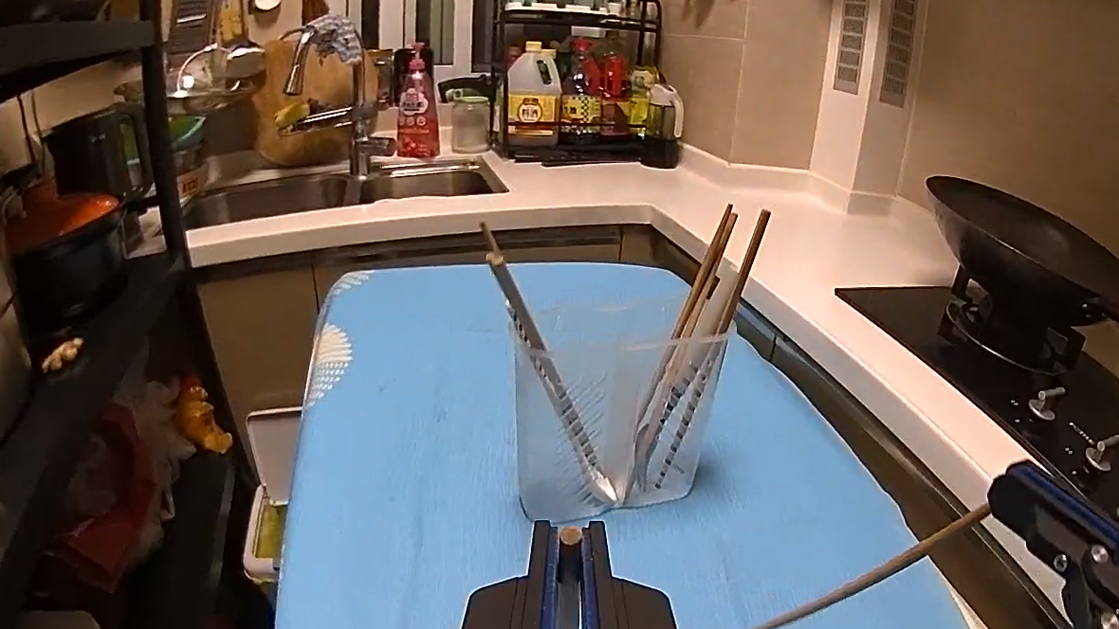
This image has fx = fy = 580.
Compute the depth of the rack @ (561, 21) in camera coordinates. about 1170 millimetres
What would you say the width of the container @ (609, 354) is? about 144 millimetres
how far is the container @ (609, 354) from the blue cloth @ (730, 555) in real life about 180 millimetres
